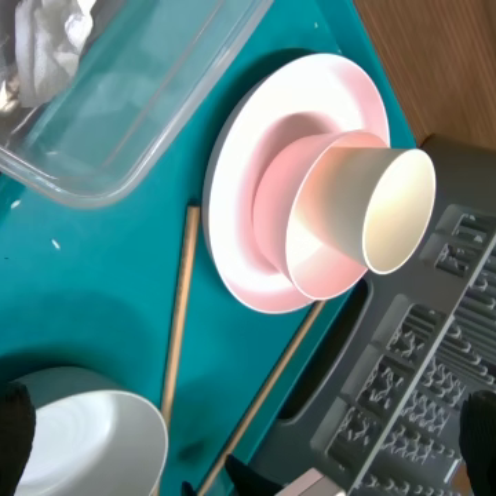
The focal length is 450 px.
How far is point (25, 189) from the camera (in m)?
0.21
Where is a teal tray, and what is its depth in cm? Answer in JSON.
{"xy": [69, 305], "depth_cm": 24.9}
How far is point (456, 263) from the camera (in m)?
0.39
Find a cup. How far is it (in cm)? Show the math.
Location: (365, 204)
Opposite edges: (339, 251), (400, 149)
Span in the image = √((400 - 339)² + (251 - 149)²) = 119 px
True span ≈ 6.9 cm
Distance = focal length · true span / span in the image = 450 · 6.9 / 119 = 26.1 cm
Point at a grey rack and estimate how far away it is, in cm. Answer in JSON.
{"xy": [411, 349], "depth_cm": 38.0}
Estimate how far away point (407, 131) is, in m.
0.39
